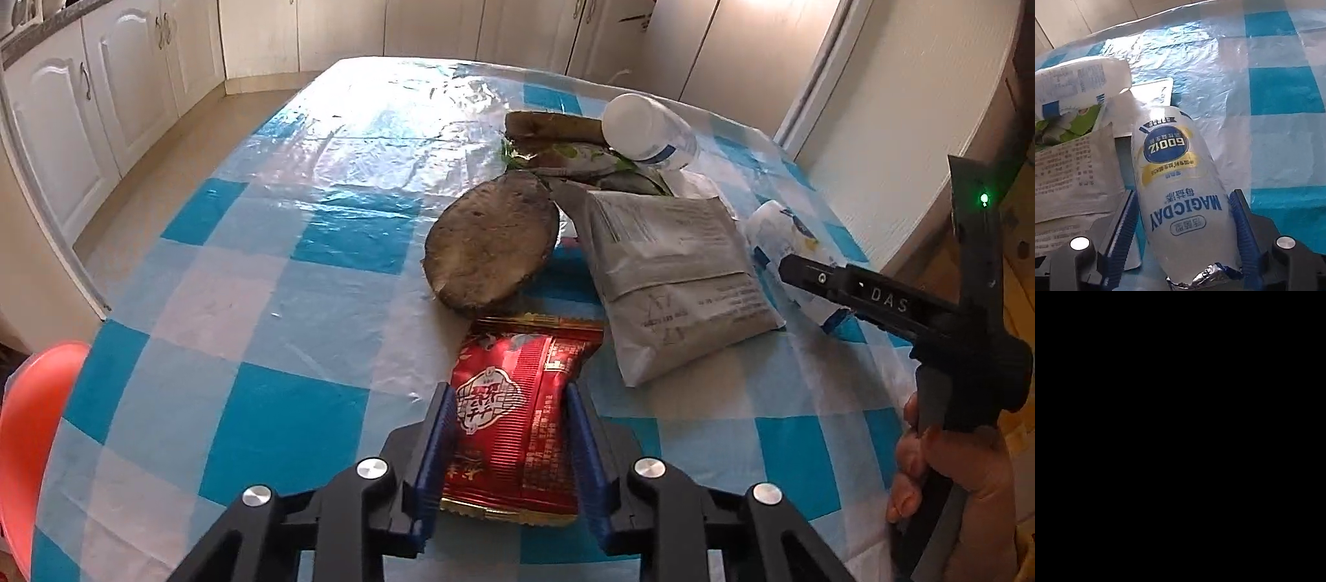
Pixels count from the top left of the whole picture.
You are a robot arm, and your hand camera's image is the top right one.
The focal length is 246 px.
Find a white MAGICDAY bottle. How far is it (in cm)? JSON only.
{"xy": [1181, 186], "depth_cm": 10.1}
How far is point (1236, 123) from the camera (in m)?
0.168
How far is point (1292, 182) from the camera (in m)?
0.128
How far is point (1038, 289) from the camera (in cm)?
6.1
